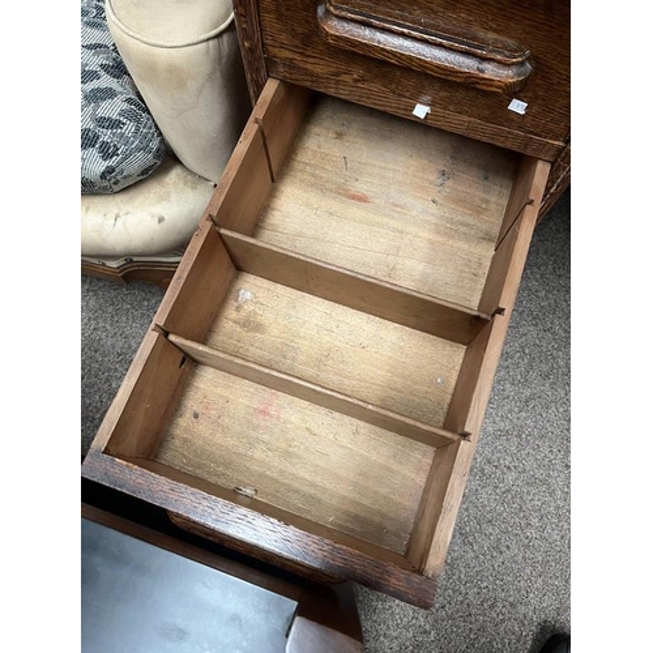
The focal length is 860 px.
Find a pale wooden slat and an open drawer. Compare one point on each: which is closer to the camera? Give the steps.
Pale wooden slat: at (474, 393), depth ≈ 74.3 cm
Open drawer: at (329, 342), depth ≈ 86.6 cm
Comparison: 74.3 < 86.6
Answer: pale wooden slat
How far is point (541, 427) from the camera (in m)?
1.20
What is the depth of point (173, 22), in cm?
80.5
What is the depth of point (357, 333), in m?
0.87
